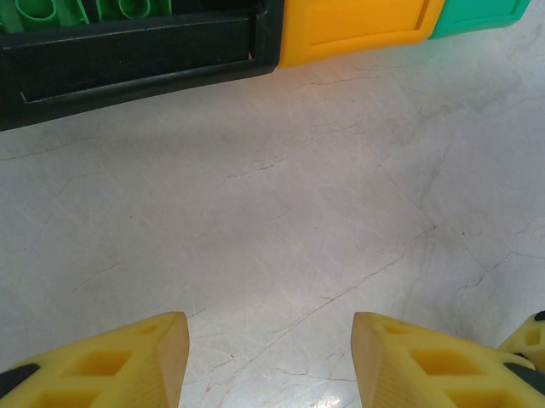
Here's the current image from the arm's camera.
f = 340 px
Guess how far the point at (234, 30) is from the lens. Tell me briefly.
The point at (234, 30) sits 14cm from the camera.
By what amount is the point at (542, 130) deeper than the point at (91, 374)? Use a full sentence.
Along the optical axis, the point at (542, 130) is offset behind the point at (91, 374) by 24cm.
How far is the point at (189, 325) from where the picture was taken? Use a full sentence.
By my estimate, the point at (189, 325) is 15cm from the camera.
